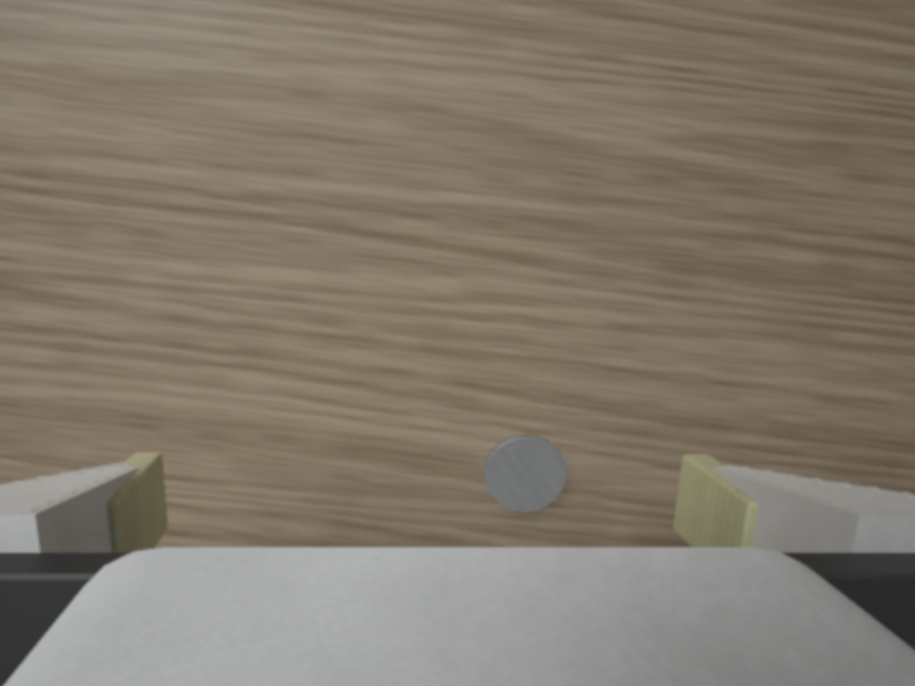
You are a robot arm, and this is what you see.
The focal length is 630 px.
Seen from the wrist camera, the coin at [524, 472] is offset from the fingertips by 3.0 centimetres to the right.
The gripper-frame move from the fingertips to point [661, 58] is 5.6 centimetres to the right, 8.8 centimetres up and 4.1 centimetres forward.
The forward offset of the coin at [524, 472] from the gripper's fingertips along the gripper's pointing direction is 4.2 centimetres.
To point right at point [908, 399], I need to shift 12.8 centimetres to the right and 0.8 centimetres up.
The horizontal offset in the image from the tool tip to point [367, 427] is 1.1 centimetres to the left.
